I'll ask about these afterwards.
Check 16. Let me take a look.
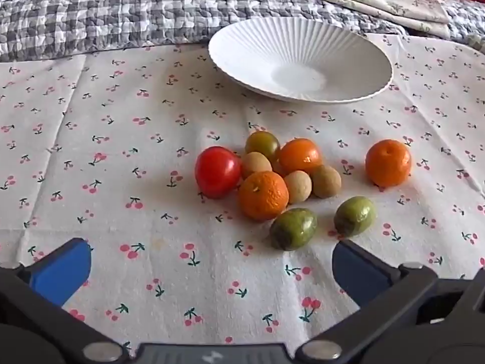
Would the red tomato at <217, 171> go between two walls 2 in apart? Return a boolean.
True
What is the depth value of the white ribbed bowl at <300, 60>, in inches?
18.1 in.
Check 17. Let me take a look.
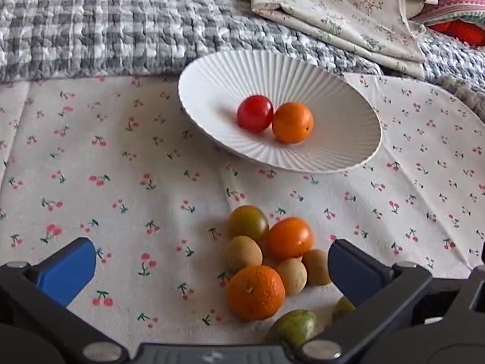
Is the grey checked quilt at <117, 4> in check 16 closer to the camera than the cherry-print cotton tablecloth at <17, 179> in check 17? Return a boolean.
False
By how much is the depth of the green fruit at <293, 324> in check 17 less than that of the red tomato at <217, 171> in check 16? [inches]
2.8 in.
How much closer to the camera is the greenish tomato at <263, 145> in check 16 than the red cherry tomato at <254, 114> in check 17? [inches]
2.0 in.
